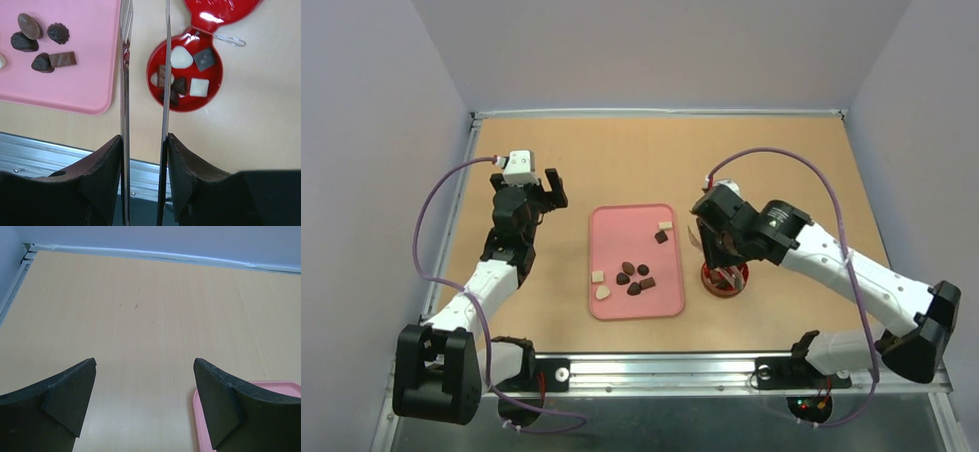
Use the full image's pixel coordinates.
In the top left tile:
| closer: point x=25, y=41 or point x=105, y=134 | Point x=25, y=41. |
| depth of the open round red tin seen at x=212, y=94 | 0.274 meters. |
| depth order point x=225, y=202 vs point x=69, y=112 - farther | Point x=69, y=112. |
| point x=104, y=87 depth | 0.305 meters. |
| camera range to point x=36, y=8 | 0.265 meters. |
| sensor-to-point x=137, y=111 distance | 0.323 meters. |
